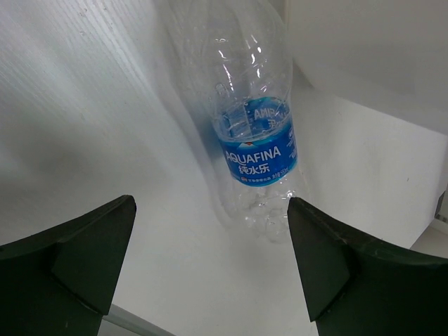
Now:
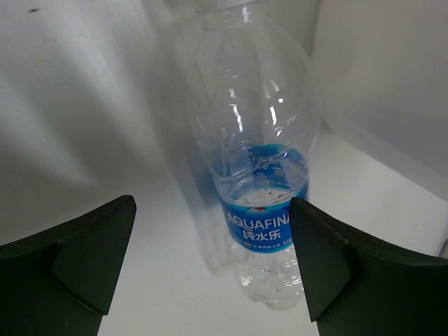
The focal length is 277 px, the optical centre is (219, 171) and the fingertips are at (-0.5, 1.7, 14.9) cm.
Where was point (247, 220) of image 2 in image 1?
[240, 155]
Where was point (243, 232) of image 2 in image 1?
[239, 167]
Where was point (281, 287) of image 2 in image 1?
[279, 219]
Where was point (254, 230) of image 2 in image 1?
[247, 164]
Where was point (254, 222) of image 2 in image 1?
[246, 156]
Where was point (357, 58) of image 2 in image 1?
[317, 7]
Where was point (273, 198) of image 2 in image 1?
[259, 134]
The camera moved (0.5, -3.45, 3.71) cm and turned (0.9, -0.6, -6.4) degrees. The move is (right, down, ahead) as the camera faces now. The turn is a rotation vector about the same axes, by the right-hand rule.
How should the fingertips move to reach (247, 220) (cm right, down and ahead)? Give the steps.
Same point in image 1: (240, 155)
Lens distortion: small
Corrected for the turn = (240, 155) rotated by (-0.9, 0.6, 6.4) degrees = (244, 162)
Parallax in y = 162 - 220 = -58 px
Pixels from centre = 162 - 171 = -9 px
Depth = (focal length · move down - pixels from centre · move ahead) / parallax = (277 · (-3.45) - (-9) · 3.71) / (-58) = (-955.65 - (-33.39)) / (-58) = -922.26 / (-58) = 15.9 cm
Right of the camera = (x - centre x) · depth / focal length = (247 - 219) · 15.9 / 277 = 1.6 cm
Down from the camera = (y - centre y) · depth / focal length = (220 - 171) · 15.9 / 277 = 2.8 cm
Offset = (right, down, depth) - fingertips = (1.6, 2.8, 15.9) - (-0.5, 1.7, 14.9) = (2.1, 1.1, 1.0) cm
If I closed now, would that point be between the fingertips? maybe
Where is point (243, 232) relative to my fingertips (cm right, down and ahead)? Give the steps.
Same point in image 1: (239, 167)
Lens distortion: small
Corrected for the turn = (239, 167) rotated by (-0.9, 0.6, 6.4) degrees = (242, 174)
Parallax in y = 174 - 232 = -58 px
Pixels from centre = 174 - 171 = 3 px
Depth = (focal length · move down - pixels from centre · move ahead) / parallax = (277 · (-3.45) - 3 · 3.71) / (-58) = (-955.65 - 11.13) / (-58) = -966.78 / (-58) = 16.7 cm
Right of the camera = (x - centre x) · depth / focal length = (243 - 219) · 16.7 / 277 = 1.4 cm
Down from the camera = (y - centre y) · depth / focal length = (232 - 171) · 16.7 / 277 = 3.7 cm
Offset = (right, down, depth) - fingertips = (1.4, 3.7, 16.7) - (-0.5, 1.7, 14.9) = (1.9, 2.0, 1.8) cm
If I closed now, would that point be between the fingertips? no
